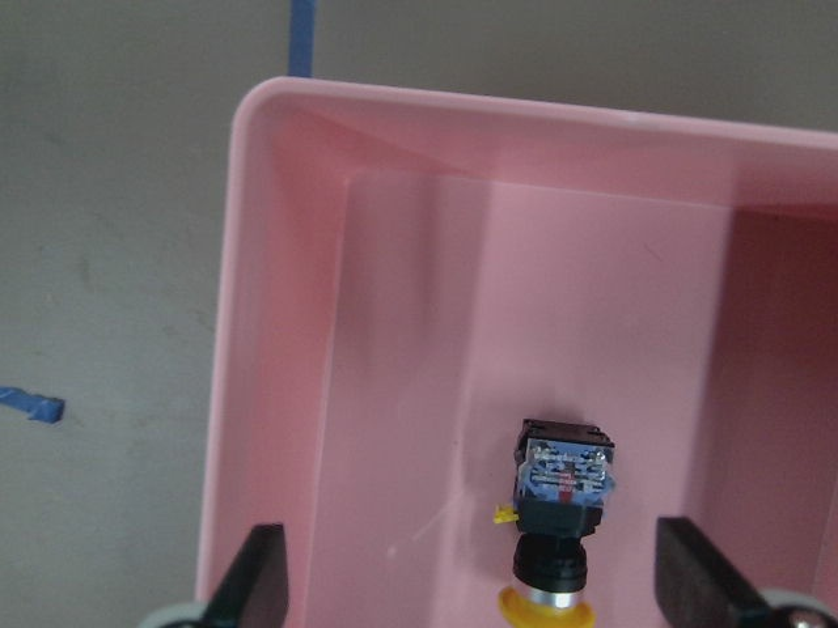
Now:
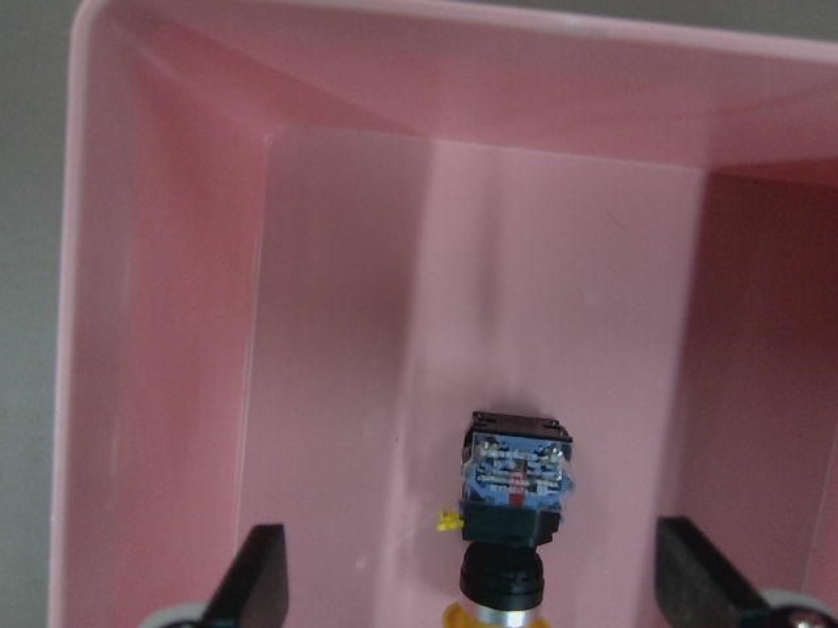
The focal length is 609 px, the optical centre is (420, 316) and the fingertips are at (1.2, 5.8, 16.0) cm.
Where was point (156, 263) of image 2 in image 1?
[273, 294]
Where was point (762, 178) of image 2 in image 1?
[782, 215]
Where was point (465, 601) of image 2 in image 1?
[518, 584]
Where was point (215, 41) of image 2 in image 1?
[332, 122]
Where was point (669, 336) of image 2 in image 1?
[698, 355]
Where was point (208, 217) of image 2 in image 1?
[305, 251]
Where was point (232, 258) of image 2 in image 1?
[318, 283]
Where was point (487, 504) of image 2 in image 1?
[540, 501]
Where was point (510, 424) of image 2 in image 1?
[558, 431]
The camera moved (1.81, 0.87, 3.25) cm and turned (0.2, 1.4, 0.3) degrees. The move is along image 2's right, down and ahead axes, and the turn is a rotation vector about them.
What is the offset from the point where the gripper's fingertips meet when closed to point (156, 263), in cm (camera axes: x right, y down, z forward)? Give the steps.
Match in image 1: (273, 294)
Lens distortion: small
Without the rotation = (273, 294) rotated by (-0.2, -1.4, -0.3) degrees = (257, 297)
Parallax in x = 257 - 156 = 101 px
Pixels from centre = 257 - 420 = -163 px
Depth = (focal length * move right - pixels from centre * move ahead) / parallax = (609 * 1.81 - (-163) * 3.25) / 101 = (1102.29 - (-529.75)) / 101 = 1632.04 / 101 = 16.2 cm
Right of the camera = (x - centre x) * depth / focal length = (156 - 420) * 16.2 / 609 = -7.0 cm
Down from the camera = (y - centre y) * depth / focal length = (263 - 316) * 16.2 / 609 = -1.4 cm
From the fingertips = (right, down, depth) - fingertips = (-7.0, -1.4, 16.2) - (1.2, 5.8, 16.0) = (-8.2, -7.2, 0.2) cm
Between the fingers? no
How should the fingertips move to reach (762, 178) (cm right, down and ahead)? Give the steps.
Match in image 1: (782, 215)
Lens distortion: small
Without the rotation = (782, 215) rotated by (-0.2, -1.4, -0.3) degrees = (761, 217)
Parallax in y = 217 - 178 = 39 px
Pixels from centre = 217 - 316 = -99 px
Depth = (focal length * move down - pixels from centre * move ahead) / parallax = (609 * 0.87 - (-99) * 3.25) / 39 = (529.83 - (-321.75)) / 39 = 851.58 / 39 = 21.8 cm
Right of the camera = (x - centre x) * depth / focal length = (762 - 420) * 21.8 / 609 = 12.2 cm
Down from the camera = (y - centre y) * depth / focal length = (178 - 316) * 21.8 / 609 = -4.9 cm
From the fingertips = (right, down, depth) - fingertips = (12.2, -4.9, 21.8) - (1.2, 5.8, 16.0) = (11.0, -10.7, 5.8) cm
Between the fingers? no
